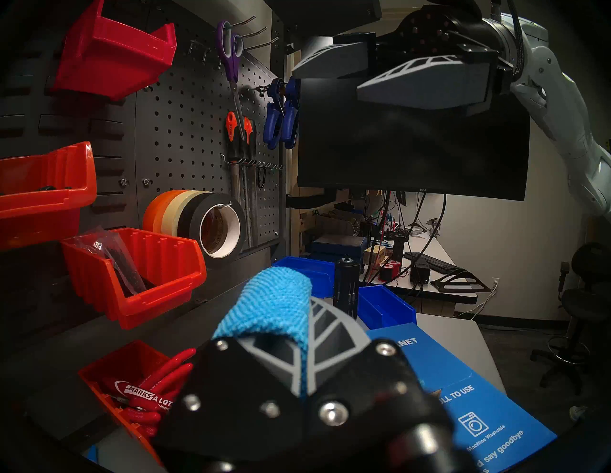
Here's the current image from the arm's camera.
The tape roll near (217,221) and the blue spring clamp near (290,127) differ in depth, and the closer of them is the tape roll.
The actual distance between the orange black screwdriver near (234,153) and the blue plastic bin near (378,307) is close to sixty-two centimetres.
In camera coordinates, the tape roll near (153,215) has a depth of thirty-one centimetres.
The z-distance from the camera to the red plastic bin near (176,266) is twenty-seven centimetres.
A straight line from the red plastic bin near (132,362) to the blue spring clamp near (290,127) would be fifty-six centimetres long.
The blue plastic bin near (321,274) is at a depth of sixty-three centimetres.
